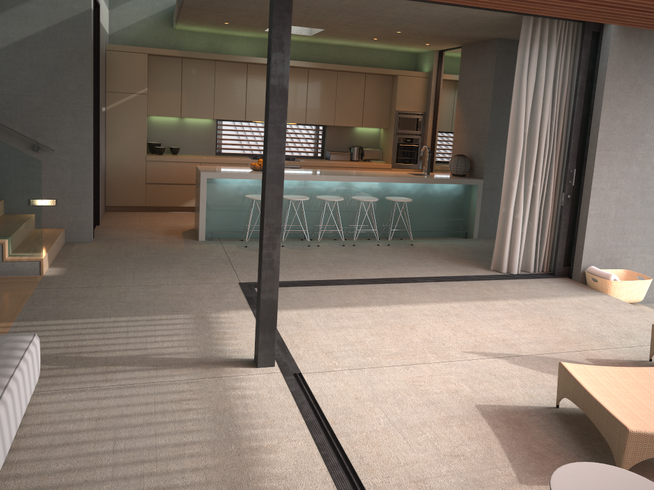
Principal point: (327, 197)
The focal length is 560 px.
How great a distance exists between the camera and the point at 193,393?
3404mm

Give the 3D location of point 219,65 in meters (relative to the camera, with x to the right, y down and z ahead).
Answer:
(-1.76, -2.16, 9.22)

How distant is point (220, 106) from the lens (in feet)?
30.6

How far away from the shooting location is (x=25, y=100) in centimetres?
647

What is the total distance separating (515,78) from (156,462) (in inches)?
212

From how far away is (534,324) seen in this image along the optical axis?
16.5ft

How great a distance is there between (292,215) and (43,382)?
15.1ft

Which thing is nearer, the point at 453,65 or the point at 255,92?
the point at 255,92

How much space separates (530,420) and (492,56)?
603 centimetres

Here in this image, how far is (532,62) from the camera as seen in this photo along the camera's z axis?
6.32 meters

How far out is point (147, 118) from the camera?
9.40 meters

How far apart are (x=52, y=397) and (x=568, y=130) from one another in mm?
5837

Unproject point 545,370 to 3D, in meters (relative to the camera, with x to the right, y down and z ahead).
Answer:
(1.58, 1.25, 4.08)

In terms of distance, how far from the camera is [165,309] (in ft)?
15.7

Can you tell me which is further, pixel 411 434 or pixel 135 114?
pixel 135 114

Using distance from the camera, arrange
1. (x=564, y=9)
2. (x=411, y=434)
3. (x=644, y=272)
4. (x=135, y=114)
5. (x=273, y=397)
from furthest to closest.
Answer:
(x=135, y=114) → (x=644, y=272) → (x=564, y=9) → (x=273, y=397) → (x=411, y=434)

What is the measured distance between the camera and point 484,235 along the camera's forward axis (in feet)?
28.0

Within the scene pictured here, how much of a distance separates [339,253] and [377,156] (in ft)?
12.5

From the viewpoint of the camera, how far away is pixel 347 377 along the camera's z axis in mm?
3787

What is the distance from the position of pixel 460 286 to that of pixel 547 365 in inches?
74.8

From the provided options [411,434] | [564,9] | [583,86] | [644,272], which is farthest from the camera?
[644,272]

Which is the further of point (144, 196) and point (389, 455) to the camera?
point (144, 196)

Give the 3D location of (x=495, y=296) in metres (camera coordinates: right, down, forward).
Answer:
(1.72, 1.01, 5.75)
